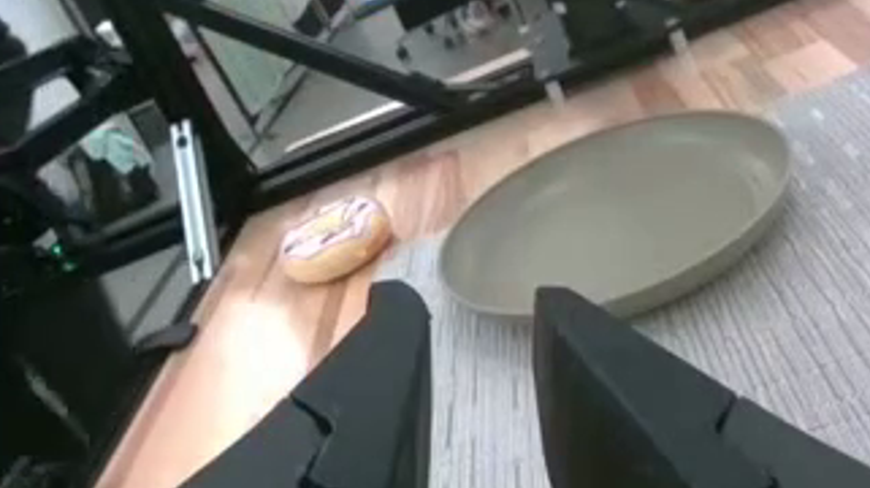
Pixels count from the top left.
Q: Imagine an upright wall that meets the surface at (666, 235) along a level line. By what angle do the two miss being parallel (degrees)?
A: 88 deg
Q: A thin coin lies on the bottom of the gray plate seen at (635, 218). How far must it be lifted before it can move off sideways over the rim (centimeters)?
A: 2 cm
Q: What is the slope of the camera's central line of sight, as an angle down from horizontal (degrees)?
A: 26 deg
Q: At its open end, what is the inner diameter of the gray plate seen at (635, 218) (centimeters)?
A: 19 cm
